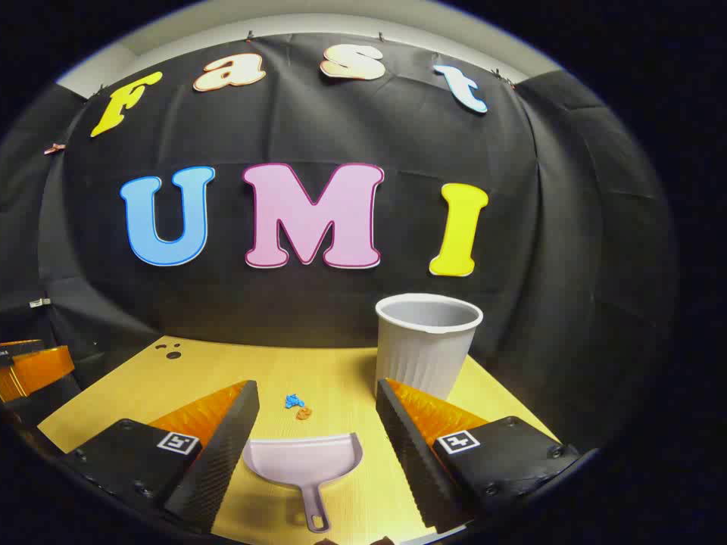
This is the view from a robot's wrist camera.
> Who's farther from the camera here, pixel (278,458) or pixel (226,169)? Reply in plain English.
My answer is pixel (226,169).
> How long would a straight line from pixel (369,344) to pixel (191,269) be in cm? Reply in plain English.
Best guess: 62.4 cm.
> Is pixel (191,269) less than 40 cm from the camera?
no
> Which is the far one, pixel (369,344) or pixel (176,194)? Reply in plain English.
Looks like pixel (369,344).
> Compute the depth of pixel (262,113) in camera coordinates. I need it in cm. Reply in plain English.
That's 51.6 cm.
